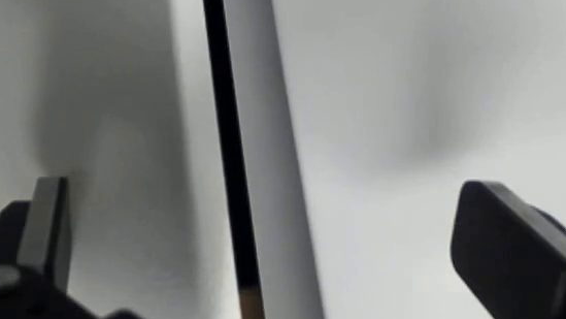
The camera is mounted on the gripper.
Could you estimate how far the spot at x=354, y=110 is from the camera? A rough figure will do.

22 centimeters

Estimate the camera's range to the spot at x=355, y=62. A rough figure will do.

23 centimeters

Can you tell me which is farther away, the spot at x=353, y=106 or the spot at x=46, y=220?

the spot at x=353, y=106

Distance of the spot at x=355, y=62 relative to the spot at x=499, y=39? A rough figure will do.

4 centimeters

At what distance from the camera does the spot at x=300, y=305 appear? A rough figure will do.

22 centimeters

